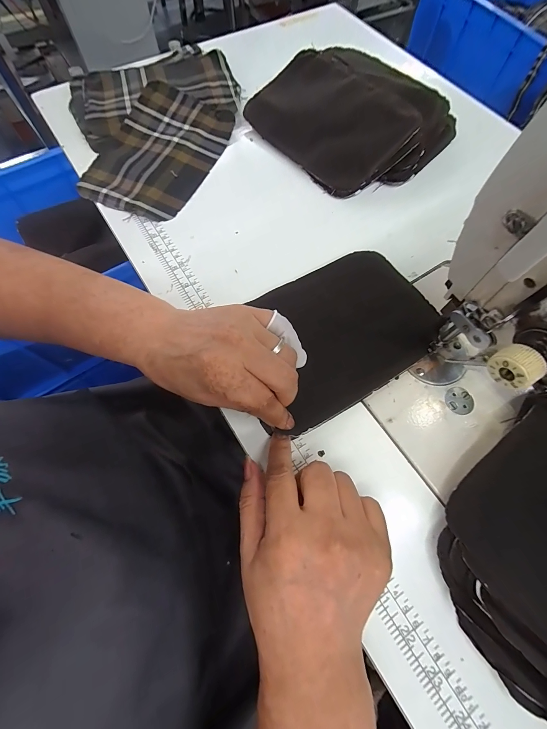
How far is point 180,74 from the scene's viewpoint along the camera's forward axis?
1.348 feet

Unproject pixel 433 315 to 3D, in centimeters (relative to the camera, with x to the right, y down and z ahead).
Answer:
(15.4, -4.8, 28.6)

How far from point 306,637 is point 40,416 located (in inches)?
8.74

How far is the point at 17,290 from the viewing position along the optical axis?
21.3 centimetres

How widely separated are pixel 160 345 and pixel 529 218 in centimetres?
21.2

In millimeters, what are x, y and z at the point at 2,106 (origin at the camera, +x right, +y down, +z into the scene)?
(-1265, -1204, 1384)

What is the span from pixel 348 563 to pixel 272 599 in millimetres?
48

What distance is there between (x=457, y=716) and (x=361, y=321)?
0.278 metres

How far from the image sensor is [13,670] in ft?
0.466

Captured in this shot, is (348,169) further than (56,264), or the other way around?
(348,169)

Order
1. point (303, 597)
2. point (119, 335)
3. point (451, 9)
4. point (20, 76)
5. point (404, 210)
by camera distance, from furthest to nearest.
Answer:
point (20, 76)
point (451, 9)
point (404, 210)
point (119, 335)
point (303, 597)

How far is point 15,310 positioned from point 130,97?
1.147 feet

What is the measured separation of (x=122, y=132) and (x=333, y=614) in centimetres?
52.9

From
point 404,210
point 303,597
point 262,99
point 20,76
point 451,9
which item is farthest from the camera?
point 20,76

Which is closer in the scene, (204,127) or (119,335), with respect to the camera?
(119,335)

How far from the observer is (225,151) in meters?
0.377

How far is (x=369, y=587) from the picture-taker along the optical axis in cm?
17.1

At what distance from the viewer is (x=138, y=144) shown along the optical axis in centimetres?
37.0

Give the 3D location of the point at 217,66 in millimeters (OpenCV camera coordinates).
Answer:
(-79, -423, 420)

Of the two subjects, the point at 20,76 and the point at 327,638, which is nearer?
the point at 327,638

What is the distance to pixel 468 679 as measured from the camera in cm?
19.0

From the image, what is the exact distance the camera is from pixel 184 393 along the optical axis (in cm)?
21.8

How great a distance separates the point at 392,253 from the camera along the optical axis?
319 millimetres
